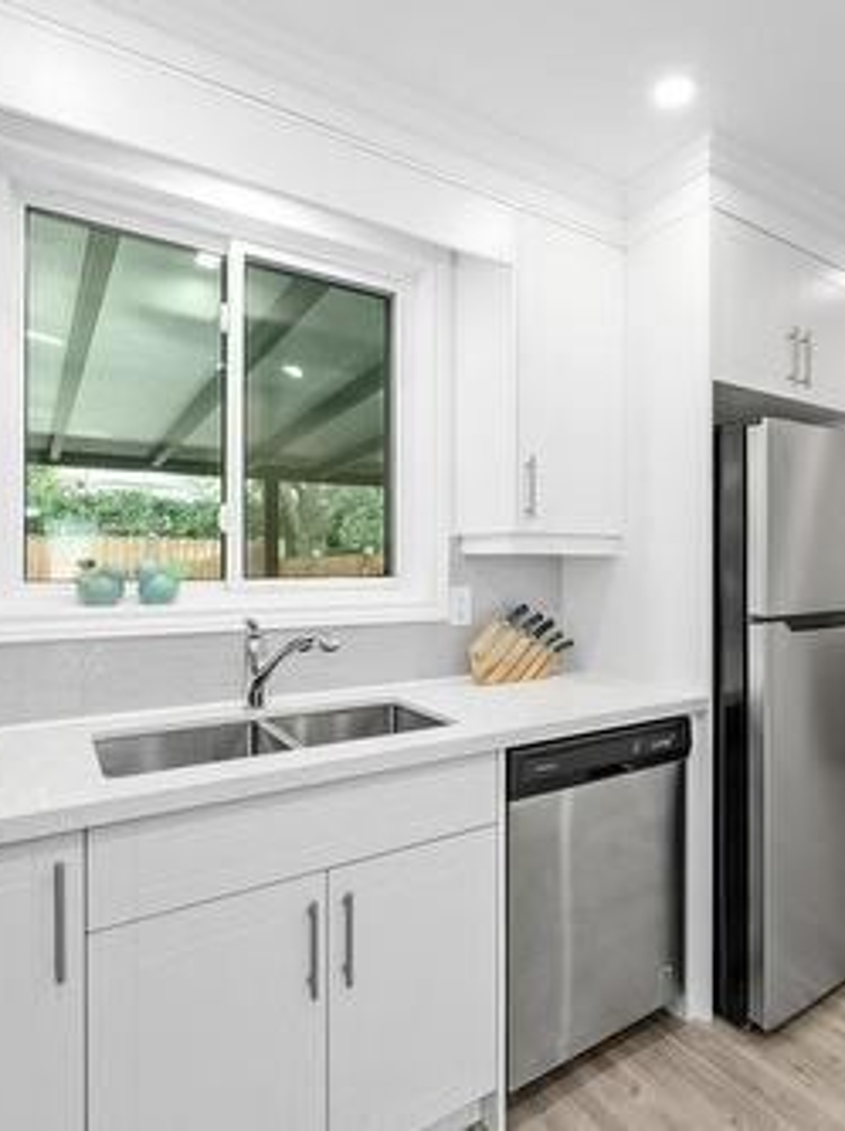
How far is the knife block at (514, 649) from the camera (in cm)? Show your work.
Edge pixels: (468, 653), (560, 653)
Real size ≈ 29.9 cm
Apparent size = 560 − 468 = 92 px
Focal length ≈ 720 px
Distance from the camera = focal length × real size ÷ apparent size = 720 × 29.9 ÷ 92 = 234.0 cm
